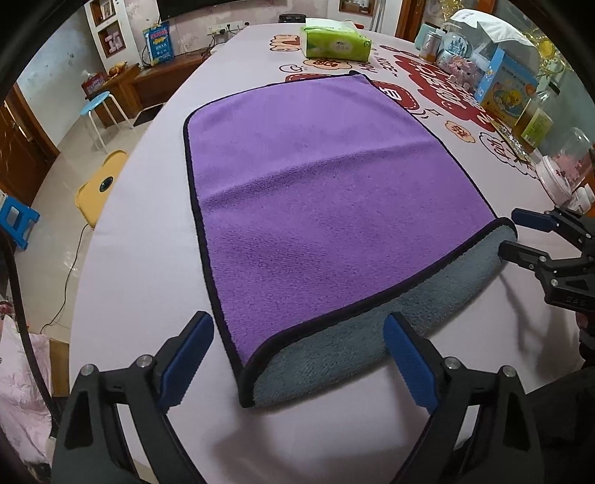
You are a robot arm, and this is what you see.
Q: Give me the direct distance from the spot at (194, 251) to the purple towel at (327, 193). Give it in cm. Answer in JSON.
A: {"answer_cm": 11.7}
Q: What's the z-distance of the purple towel at (327, 193) from the camera? Give it in cm. Answer in JSON.
A: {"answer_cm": 18.4}
Q: Need depth of the spot at (474, 209) from the camera. Give it in cm. Answer in JSON.
A: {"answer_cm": 18.7}
